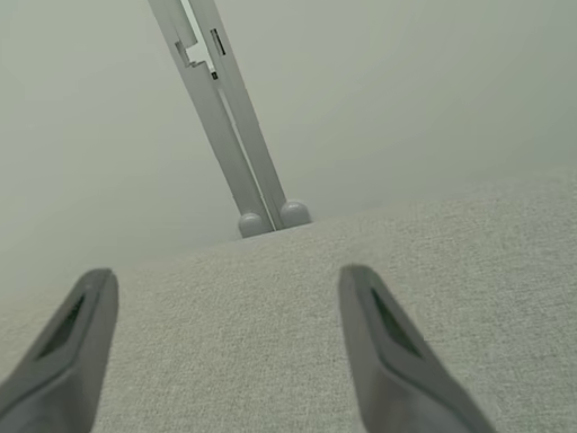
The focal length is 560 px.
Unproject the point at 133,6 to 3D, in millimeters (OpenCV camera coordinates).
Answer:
(-201, -274, 715)

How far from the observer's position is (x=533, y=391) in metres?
0.26

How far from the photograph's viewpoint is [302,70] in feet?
2.42

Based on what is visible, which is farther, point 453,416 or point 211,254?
point 211,254

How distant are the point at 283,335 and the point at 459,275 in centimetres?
11.1

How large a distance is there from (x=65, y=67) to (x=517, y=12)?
0.58 meters

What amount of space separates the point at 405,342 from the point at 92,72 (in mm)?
762

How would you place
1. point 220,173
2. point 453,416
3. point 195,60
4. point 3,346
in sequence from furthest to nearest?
point 220,173
point 195,60
point 3,346
point 453,416

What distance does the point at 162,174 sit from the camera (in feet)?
2.72

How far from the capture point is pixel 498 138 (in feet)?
2.49

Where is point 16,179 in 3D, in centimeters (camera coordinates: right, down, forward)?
(-43.9, -6.0, 85.4)

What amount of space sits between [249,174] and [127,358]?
47.5cm

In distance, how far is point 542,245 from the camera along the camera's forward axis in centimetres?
35.5

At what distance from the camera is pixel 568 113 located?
29.08 inches

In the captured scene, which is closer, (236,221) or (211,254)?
(211,254)

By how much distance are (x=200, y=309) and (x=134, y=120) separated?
0.47m

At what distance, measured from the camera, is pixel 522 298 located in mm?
318

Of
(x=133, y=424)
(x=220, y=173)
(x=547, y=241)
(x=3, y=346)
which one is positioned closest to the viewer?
(x=133, y=424)

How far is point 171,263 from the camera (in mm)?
501

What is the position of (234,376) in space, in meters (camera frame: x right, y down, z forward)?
(-0.031, 0.095, 0.325)

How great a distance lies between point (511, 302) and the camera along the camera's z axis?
31.7cm

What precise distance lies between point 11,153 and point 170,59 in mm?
311

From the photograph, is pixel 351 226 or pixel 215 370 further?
pixel 351 226
